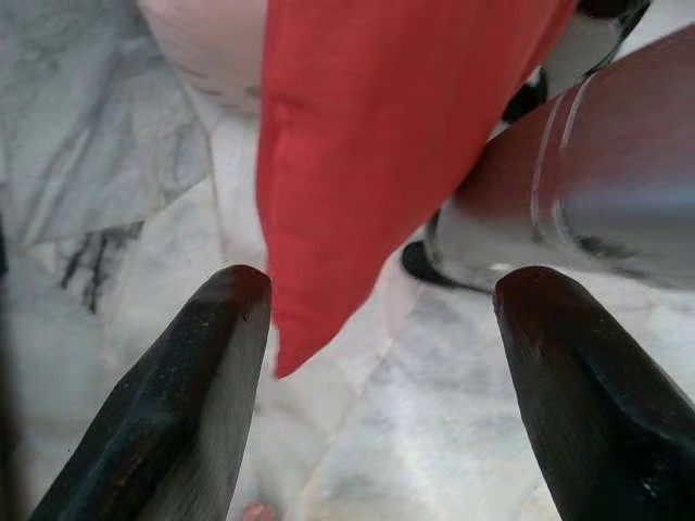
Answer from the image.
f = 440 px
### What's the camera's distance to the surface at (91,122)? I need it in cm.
81.0 centimetres

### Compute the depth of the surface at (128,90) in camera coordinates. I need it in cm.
79.8 centimetres

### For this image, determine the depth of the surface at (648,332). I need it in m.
0.621 metres

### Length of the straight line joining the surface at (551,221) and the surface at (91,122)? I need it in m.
0.887 metres

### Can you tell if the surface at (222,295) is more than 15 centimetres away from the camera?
No

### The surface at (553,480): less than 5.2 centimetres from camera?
No

